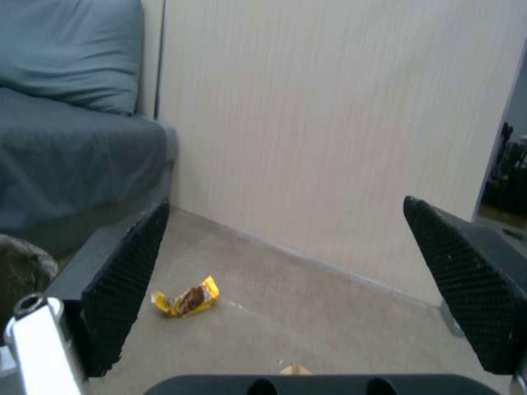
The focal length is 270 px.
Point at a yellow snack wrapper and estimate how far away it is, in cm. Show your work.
Position in the image: (198, 299)
Endpoints: (158, 308), (218, 290)
Apparent span = √((218 - 158)² + (308 - 290)²) = 63 px
True span ≈ 16.8 cm
Depth = focal length · true span / apparent span = 270 · 16.8 / 63 = 72.0 cm
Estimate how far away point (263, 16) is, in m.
1.034
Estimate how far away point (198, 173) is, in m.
1.240
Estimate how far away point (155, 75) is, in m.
1.208
